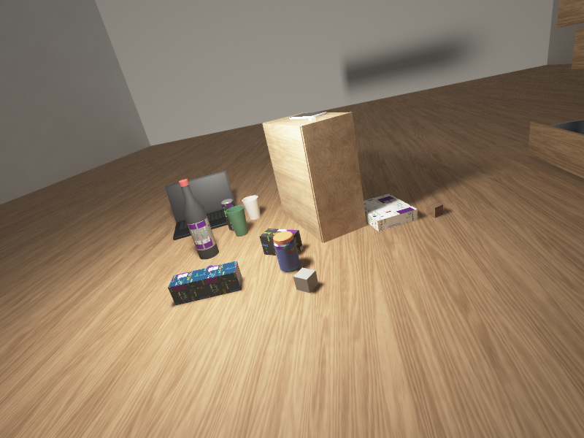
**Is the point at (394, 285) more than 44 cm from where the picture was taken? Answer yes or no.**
yes

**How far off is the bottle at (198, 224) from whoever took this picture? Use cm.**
about 112.7 cm

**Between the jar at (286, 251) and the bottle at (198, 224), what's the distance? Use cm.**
about 37.5 cm

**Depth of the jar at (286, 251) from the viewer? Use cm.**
about 94.7 cm

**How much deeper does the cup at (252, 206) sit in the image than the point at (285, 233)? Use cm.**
about 44.1 cm

